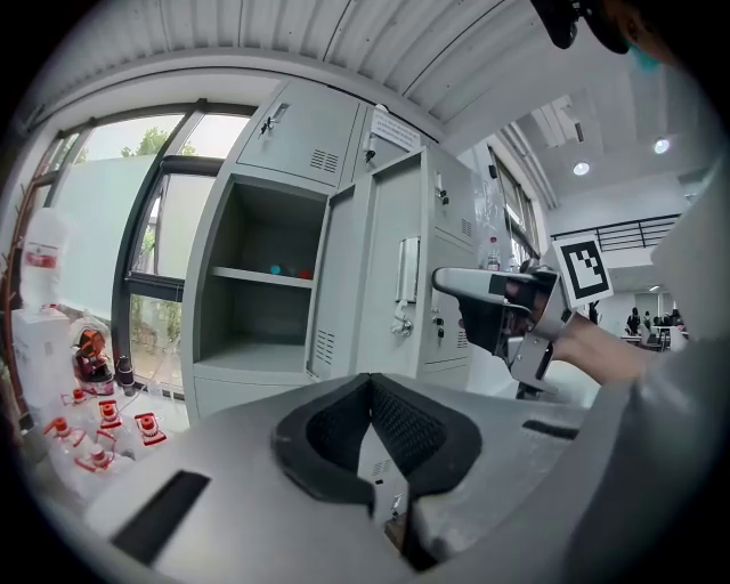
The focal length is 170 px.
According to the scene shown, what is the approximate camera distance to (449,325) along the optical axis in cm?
55.2

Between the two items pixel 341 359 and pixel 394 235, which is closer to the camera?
pixel 394 235

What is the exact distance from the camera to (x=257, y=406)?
0.200ft

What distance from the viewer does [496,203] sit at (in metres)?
0.879

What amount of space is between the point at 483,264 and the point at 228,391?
101.7cm

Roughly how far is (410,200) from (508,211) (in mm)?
3792

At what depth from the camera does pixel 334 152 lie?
1.297 ft

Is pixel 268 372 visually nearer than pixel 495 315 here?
No

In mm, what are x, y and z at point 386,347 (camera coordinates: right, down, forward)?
(27, 78, 228)

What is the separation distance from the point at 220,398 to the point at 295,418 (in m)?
0.391

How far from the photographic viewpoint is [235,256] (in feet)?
1.636

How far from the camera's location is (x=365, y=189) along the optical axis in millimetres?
299

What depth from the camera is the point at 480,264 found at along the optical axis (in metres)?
0.705

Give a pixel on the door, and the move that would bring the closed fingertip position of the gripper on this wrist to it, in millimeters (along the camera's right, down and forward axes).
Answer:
[388,275], offset (24, -75, 135)

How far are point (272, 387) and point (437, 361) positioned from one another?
1.587 feet

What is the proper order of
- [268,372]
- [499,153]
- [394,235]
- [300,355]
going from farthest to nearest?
[499,153] → [300,355] → [268,372] → [394,235]

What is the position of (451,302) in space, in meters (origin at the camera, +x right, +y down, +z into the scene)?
(0.291, 0.042, 0.556)

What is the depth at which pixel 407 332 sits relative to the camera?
204 mm
